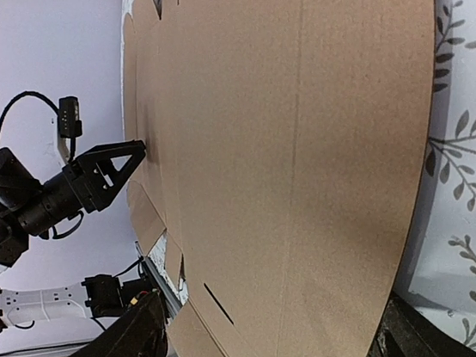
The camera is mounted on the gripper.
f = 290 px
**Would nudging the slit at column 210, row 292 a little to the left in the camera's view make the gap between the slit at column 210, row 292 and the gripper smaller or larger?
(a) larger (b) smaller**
a

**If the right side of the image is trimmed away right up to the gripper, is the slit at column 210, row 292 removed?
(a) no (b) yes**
a

